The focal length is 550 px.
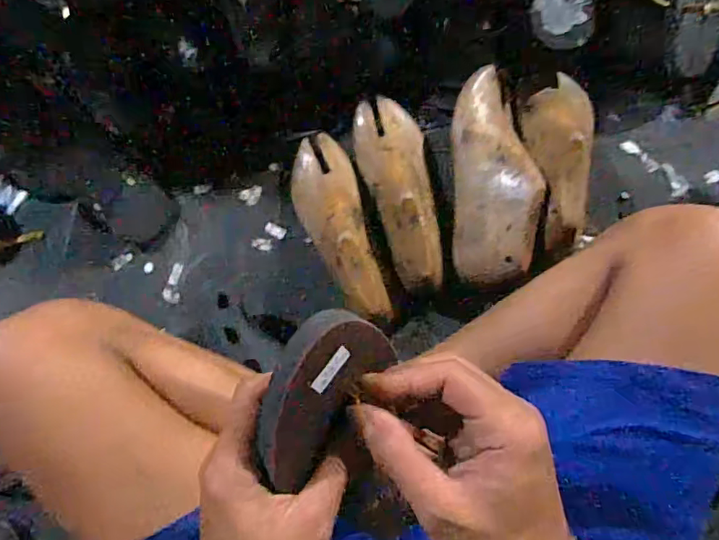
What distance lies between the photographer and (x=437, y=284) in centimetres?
55.5

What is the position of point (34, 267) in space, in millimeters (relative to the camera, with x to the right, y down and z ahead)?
(-390, -3, 655)

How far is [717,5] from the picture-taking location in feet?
1.874

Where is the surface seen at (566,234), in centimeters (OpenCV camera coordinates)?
(20.5, -3.6, 54.2)

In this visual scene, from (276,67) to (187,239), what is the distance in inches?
8.64

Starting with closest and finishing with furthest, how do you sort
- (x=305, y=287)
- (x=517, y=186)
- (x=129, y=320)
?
1. (x=129, y=320)
2. (x=517, y=186)
3. (x=305, y=287)

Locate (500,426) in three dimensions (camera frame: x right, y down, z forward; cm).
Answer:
(6.6, 7.3, 25.3)

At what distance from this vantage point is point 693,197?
23.69 inches

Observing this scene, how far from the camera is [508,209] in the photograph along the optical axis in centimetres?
55.6

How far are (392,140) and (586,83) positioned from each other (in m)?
0.225

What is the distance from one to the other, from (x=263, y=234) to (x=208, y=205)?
0.239 feet

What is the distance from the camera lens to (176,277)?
0.635 metres

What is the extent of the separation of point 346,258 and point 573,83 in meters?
0.320

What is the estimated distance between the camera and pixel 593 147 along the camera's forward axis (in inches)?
24.28

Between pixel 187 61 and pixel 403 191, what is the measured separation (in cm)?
26.6

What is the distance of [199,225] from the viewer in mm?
638

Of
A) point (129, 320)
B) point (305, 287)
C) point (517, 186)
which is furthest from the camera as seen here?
point (305, 287)

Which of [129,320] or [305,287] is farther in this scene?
[305,287]

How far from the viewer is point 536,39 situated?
1.925 ft

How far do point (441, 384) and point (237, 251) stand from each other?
41.7 centimetres

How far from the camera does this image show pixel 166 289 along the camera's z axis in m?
0.634

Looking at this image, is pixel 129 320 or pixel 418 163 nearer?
pixel 129 320

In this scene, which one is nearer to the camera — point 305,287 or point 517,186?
point 517,186
